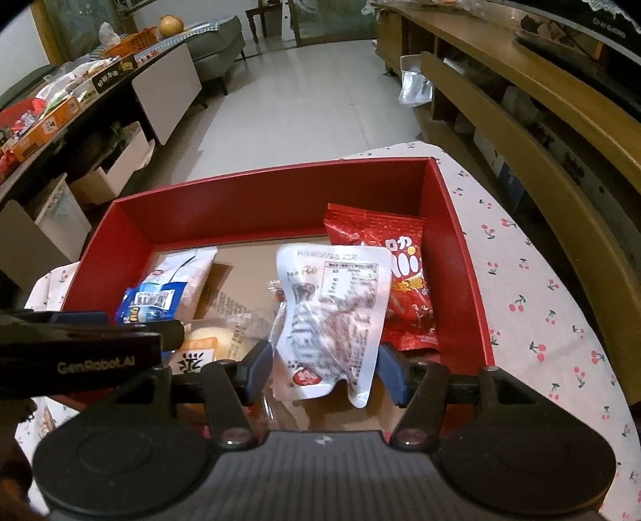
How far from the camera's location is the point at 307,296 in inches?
5.91

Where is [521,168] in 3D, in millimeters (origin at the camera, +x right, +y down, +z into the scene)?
(237, -132, 281)

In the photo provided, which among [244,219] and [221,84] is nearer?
[244,219]

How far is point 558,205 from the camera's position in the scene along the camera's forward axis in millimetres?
226

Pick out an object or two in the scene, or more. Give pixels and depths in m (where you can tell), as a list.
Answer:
- red packet (401, 281): 0.195 m
- clear-wrapped bun (216, 338)
- white pouch (332, 316): 0.142 m

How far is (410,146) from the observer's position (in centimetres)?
31.9

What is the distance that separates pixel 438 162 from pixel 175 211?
0.902 ft

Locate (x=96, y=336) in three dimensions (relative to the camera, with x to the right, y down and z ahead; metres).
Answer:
(-0.082, 0.021, 0.084)

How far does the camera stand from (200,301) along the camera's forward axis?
9.15 inches

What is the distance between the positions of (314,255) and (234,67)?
2193 mm

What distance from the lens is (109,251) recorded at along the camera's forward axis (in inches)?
8.62

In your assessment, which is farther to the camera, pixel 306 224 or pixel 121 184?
pixel 121 184

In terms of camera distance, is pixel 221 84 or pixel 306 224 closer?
pixel 306 224

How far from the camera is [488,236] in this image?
0.771 ft

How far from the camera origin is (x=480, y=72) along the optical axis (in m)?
0.358

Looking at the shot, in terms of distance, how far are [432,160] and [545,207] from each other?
17.3cm

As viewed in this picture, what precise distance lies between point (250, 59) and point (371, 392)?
2393 mm

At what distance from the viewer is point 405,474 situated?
0.045 m
